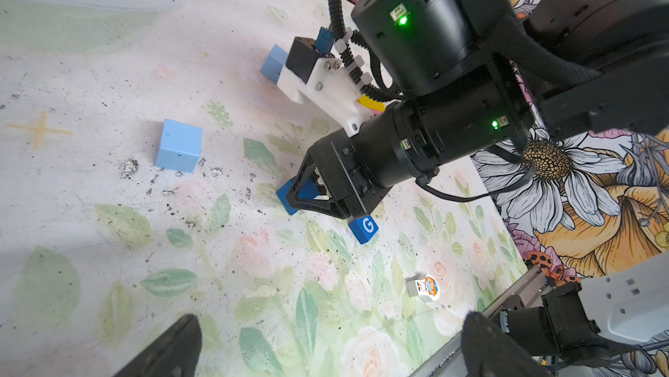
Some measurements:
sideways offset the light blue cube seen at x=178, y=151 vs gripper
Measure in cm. 12.7cm to the left
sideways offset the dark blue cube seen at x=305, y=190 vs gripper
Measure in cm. 2.7cm to the left
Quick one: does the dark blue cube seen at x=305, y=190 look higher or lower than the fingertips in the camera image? higher
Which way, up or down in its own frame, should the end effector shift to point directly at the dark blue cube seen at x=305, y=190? down
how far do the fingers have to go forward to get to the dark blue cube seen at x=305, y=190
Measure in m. about 0.195m
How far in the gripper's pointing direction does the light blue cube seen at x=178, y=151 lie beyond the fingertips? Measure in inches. about 6.0in
